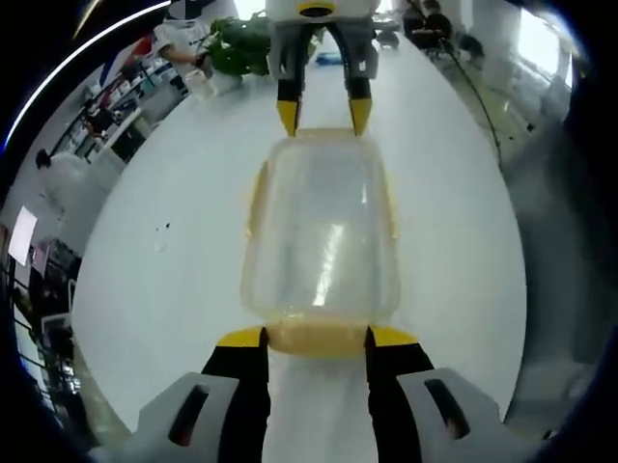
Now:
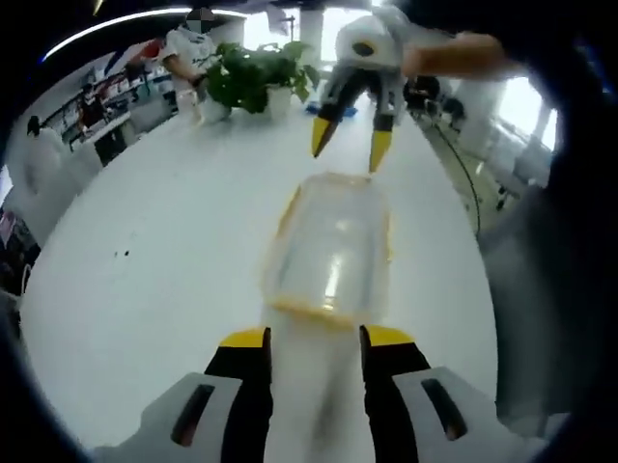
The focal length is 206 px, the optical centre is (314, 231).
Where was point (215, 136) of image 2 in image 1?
[232, 103]
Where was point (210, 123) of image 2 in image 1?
[224, 93]
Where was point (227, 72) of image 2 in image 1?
[228, 45]
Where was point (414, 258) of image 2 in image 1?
[437, 188]
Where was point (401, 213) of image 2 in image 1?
[421, 146]
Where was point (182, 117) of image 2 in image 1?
[195, 95]
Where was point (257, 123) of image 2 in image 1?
[270, 84]
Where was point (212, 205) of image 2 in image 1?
[242, 164]
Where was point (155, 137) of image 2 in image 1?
[174, 119]
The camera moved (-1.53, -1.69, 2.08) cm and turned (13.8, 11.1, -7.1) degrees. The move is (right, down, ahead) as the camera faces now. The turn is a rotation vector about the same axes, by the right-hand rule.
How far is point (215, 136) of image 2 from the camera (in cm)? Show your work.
In image 1: (232, 103)
Lens distortion: too large to triangulate
Depth: about 51.2 cm
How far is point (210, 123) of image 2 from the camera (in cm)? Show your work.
In image 1: (224, 93)
Lens distortion: too large to triangulate
Depth: about 60.6 cm
